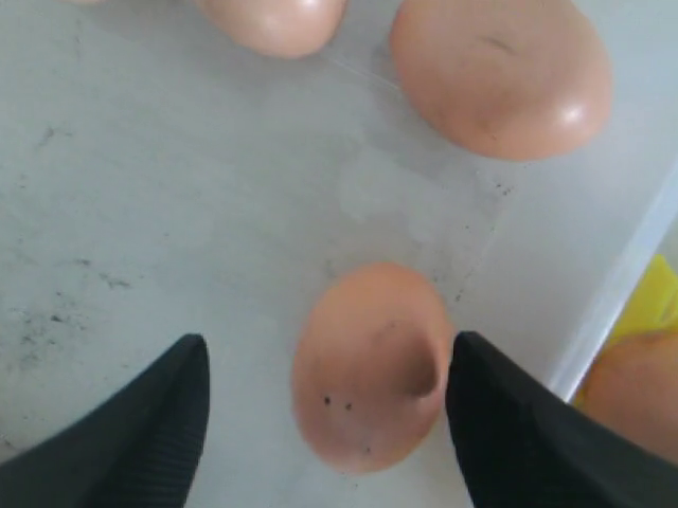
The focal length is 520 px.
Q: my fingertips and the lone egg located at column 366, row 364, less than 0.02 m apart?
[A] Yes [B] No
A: A
